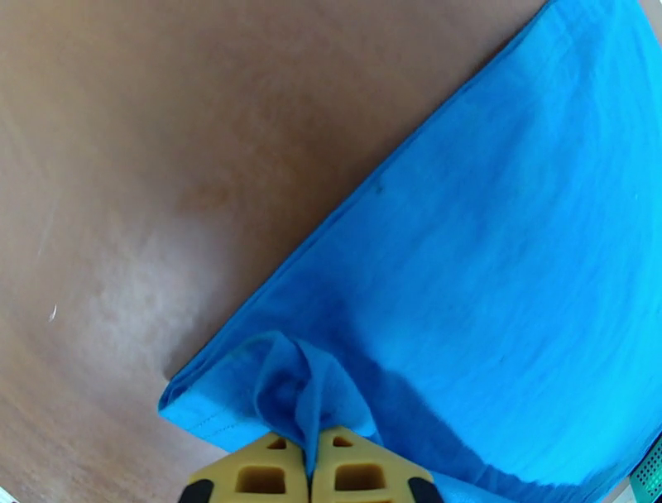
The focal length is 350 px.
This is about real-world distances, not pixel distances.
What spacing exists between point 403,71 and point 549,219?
0.267 feet

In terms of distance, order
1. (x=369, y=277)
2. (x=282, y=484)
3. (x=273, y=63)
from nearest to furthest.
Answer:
(x=282, y=484), (x=273, y=63), (x=369, y=277)

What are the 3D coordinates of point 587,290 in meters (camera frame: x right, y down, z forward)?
(0.133, 0.014, 0.129)

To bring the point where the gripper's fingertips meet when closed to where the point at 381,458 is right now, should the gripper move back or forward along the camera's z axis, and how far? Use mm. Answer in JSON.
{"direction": "back", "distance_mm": 20}

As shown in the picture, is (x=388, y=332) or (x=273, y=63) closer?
(x=273, y=63)

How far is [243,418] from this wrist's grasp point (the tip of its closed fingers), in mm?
35

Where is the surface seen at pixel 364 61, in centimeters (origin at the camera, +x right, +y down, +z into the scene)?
(1.4, -6.1, 9.3)

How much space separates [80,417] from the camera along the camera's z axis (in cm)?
12.0

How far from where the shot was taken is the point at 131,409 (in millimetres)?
120

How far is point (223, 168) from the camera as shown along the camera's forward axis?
9.8 cm

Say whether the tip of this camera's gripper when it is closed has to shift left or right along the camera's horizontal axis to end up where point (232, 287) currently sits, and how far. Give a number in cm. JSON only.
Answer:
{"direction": "left", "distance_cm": 3.0}

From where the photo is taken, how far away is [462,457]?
0.148 m

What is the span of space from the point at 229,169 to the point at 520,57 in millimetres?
113

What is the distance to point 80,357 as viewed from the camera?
11.1 cm

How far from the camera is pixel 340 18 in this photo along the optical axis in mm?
87

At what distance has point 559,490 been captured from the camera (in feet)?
0.610

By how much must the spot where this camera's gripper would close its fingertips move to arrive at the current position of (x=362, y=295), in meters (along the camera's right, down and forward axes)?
(0.012, -0.037, 0.023)

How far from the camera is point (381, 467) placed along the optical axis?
0.219 ft

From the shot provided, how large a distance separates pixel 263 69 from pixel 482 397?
15.6 centimetres

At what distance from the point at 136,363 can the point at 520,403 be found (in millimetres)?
177

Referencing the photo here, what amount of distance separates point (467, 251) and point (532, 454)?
16.2 cm

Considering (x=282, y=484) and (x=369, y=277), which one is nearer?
(x=282, y=484)

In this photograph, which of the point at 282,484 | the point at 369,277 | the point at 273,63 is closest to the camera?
the point at 282,484

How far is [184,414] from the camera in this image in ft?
0.367

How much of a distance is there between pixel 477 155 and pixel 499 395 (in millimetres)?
109

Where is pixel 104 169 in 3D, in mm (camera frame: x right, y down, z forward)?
(-68, -29, 92)
